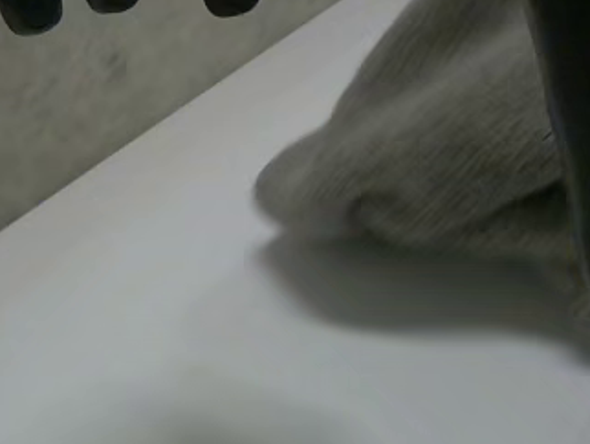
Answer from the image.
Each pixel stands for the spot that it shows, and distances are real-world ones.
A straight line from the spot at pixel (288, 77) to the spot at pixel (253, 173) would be 7 inches long.
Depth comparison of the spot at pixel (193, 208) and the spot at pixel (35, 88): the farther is the spot at pixel (35, 88).
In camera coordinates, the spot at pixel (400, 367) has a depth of 14 inches.
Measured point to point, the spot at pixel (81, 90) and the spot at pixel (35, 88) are 2 inches apart.
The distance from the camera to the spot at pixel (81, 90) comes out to 26 inches.
